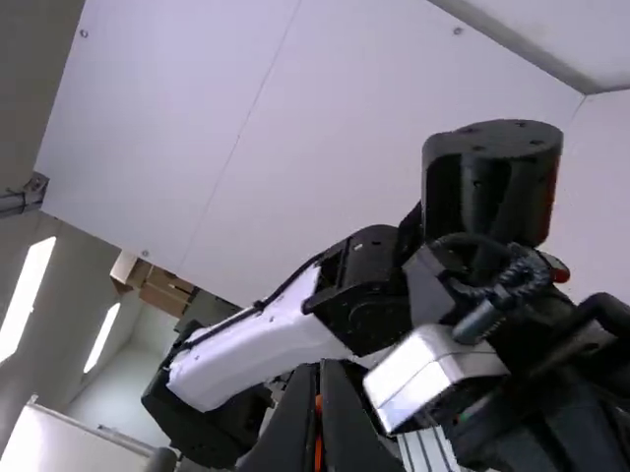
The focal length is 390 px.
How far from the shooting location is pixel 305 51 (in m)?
0.772

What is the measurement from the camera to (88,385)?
15.479 feet

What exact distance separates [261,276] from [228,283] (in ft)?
0.262

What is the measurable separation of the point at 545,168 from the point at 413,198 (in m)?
0.671

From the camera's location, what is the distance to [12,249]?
7.708 ft

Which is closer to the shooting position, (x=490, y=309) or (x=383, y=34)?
(x=490, y=309)

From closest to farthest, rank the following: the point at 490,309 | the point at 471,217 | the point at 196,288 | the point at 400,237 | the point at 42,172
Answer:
the point at 490,309 < the point at 471,217 < the point at 400,237 < the point at 42,172 < the point at 196,288

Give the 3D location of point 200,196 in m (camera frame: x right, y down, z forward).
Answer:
(-0.257, -0.099, 0.856)

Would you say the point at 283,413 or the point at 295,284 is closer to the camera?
the point at 283,413

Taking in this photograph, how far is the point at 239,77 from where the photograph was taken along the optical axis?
786mm

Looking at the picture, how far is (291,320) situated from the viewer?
270 mm

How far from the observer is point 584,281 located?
578 mm

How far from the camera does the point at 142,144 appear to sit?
0.827 m

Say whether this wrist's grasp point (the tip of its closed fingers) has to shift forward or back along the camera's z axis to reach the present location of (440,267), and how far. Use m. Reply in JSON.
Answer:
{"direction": "forward", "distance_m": 0.054}

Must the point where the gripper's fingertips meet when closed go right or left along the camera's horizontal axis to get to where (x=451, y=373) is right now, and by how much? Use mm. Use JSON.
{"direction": "right", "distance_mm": 44}

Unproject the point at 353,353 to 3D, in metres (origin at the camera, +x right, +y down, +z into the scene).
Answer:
(0.027, 0.081, 0.278)

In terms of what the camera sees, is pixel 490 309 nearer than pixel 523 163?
Yes

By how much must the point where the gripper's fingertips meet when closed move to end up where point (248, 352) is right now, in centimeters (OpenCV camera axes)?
(-5.4, 5.3, 20.9)

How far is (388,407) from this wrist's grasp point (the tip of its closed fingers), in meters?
0.061

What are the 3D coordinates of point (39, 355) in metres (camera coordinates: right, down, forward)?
(-2.403, 1.000, 3.320)

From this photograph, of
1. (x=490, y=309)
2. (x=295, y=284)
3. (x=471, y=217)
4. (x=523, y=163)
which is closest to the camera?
(x=490, y=309)

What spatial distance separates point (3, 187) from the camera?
0.804 metres

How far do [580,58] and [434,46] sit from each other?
269 mm

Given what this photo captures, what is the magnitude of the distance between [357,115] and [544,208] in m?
0.653

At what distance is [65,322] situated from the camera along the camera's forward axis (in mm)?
3540

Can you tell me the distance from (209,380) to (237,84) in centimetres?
64.1
